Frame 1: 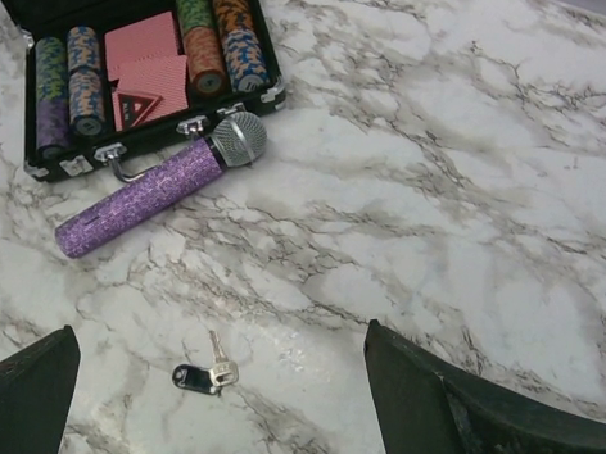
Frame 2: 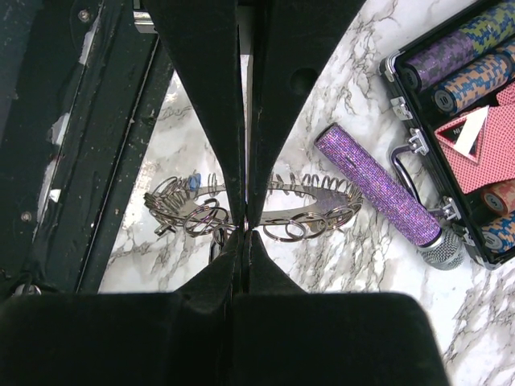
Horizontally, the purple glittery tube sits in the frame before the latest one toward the left.
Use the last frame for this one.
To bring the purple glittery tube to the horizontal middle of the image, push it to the left.
